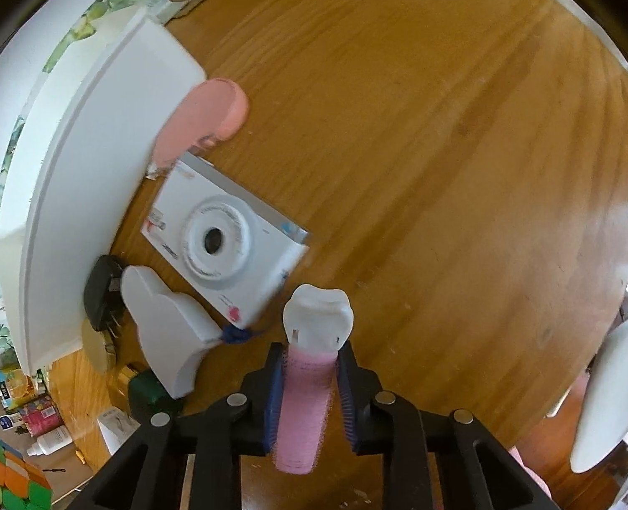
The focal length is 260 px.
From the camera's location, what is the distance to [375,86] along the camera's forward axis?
121mm

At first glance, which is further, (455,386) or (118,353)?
(118,353)

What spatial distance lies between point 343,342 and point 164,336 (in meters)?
0.100

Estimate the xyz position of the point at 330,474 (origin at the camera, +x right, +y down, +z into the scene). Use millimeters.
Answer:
(11, 141, 122)

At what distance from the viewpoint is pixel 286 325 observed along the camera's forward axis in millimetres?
105

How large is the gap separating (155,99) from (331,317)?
0.527 feet

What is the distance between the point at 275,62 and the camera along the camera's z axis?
13.5 centimetres

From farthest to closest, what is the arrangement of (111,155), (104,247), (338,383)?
(104,247), (111,155), (338,383)

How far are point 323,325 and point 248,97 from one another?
0.142 meters

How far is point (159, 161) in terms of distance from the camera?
13.6cm

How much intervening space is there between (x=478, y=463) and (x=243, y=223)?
0.398ft

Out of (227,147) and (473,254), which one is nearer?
(473,254)

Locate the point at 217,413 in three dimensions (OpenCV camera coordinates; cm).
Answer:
(-2.9, 4.6, 6.2)

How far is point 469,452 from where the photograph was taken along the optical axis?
0.141 feet

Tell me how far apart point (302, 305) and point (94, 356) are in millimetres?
211

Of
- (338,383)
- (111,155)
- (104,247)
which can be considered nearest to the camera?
(338,383)

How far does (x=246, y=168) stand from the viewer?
0.137 meters

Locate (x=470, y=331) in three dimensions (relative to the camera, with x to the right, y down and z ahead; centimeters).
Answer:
(7.9, 3.6, 10.8)

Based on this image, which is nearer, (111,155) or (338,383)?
(338,383)

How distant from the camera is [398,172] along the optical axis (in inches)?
4.67

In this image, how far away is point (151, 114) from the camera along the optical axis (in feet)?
0.395

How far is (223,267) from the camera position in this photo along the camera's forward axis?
0.113 metres

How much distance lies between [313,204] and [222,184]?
46 millimetres
